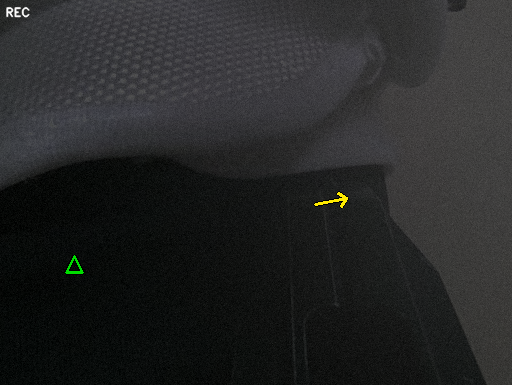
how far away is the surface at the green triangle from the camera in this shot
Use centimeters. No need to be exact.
8 cm
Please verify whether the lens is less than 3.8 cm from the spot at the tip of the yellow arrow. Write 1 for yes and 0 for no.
0
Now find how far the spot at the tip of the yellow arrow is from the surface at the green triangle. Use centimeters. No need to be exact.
5 cm
